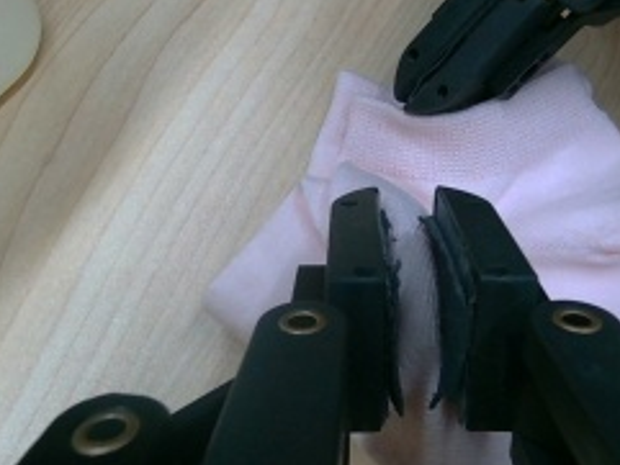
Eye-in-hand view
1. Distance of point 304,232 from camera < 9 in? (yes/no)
yes
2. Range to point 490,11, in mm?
123 mm
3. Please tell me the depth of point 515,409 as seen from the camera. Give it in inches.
2.9 in
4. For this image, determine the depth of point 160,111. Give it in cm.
16.7 cm
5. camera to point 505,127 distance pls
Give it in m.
0.128 m
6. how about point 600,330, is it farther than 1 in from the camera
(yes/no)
yes
